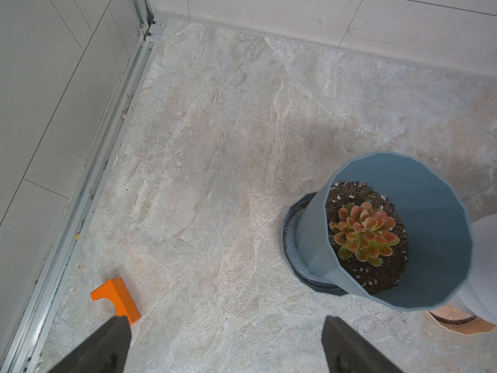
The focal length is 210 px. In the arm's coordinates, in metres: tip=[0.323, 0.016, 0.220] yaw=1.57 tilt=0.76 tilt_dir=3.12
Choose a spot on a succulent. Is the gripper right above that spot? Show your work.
Succulent: pixel (364, 236)
Spot straight below the gripper: (222, 288)
Gap right in the image ≈ 0.148 m
Gap up in the image ≈ 0.054 m
Image right, in the arm's axes = (cos(yaw), sin(yaw)) = (cos(1.57), sin(1.57)) = (0.001, 1.000)
Image up, in the arm's axes = (-sin(yaw), cos(yaw)) = (-1.000, 0.001)
Move = gap right × image right + gap up × image up = 0.148 × (0.001, 1.000) + 0.054 × (-1.000, 0.001) = (-0.054, 0.148) m
New position = tip + move = (0.323, 0.016) + (-0.054, 0.148) = (0.269, 0.164) m
Length of the move = √((-0.054)² + 0.148²) = 0.158 m
Lined up (within 0.02 m)? 0.158 ≥ 0.02, so no
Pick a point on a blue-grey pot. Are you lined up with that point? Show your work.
Blue-grey pot: pixel (430, 209)
Spot straight below the gripper: (222, 288)
Gap right in the image ≈ 0.219 m
Gap up in the image ≈ 0.080 m
Image right, in the arm's axes = (cos(yaw), sin(yaw)) = (cos(1.57), sin(1.57)) = (0.001, 1.000)
Image up, in the arm's axes = (-sin(yaw), cos(yaw)) = (-1.000, 0.001)
Move = gap right × image right + gap up × image up = 0.219 × (0.001, 1.000) + 0.080 × (-1.000, 0.001) = (-0.080, 0.219) m
New position = tip + move = (0.323, 0.016) + (-0.080, 0.219) = (0.243, 0.235) m
Length of the move = √((-0.080)² + 0.219²) = 0.233 m
Lined up (within 0.02 m)? 0.233 ≥ 0.02, so no
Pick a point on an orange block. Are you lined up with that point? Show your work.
Orange block: pixel (111, 290)
Spot straight below the gripper: (222, 288)
Gap right in the image ≈ -0.138 m
Gap up in the image ≈ 0.000 m
Image right, in the arm's axes = (cos(yaw), sin(yaw)) = (cos(1.57), sin(1.57)) = (0.001, 1.000)
Image up, in the arm's axes = (-sin(yaw), cos(yaw)) = (-1.000, 0.001)
Move = gap right × image right + gap up × image up = -0.138 × (0.001, 1.000) + 0.000 × (-1.000, 0.001) = (0.000, -0.138) m
New position = tip + move = (0.323, 0.016) + (0.000, -0.138) = (0.323, -0.122) m
Length of the move = √(0.000² + (-0.138)²) = 0.138 m
Lined up (within 0.02 m)? 0.138 ≥ 0.02, so no
